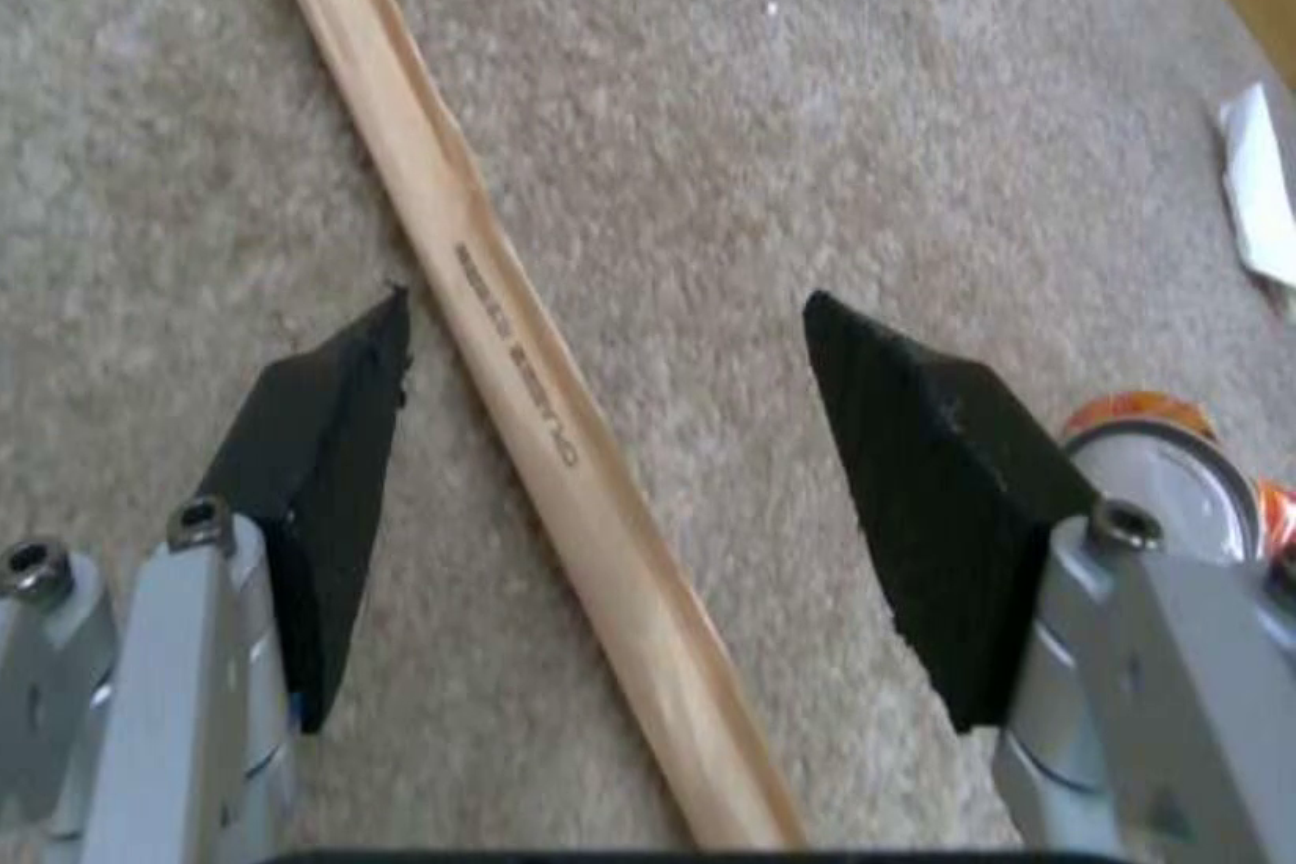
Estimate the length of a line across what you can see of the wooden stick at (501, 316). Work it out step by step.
Real size ≈ 1.8 cm
Opposite edges: (453, 339), (540, 298)
Apparent size = √((540 - 453)² + (339 - 298)²) = 96 px
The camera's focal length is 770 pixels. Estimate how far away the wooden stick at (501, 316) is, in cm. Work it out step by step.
Depth = focal length · real size / apparent size = 770 · 1.8 / 96 = 14.4 cm
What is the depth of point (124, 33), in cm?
13.8
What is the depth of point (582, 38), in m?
0.197
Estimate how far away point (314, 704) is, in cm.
8.8
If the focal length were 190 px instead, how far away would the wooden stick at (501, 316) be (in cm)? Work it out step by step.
Depth = focal length · real size / apparent size = 190 · 1.8 / 96 = 3.6 cm
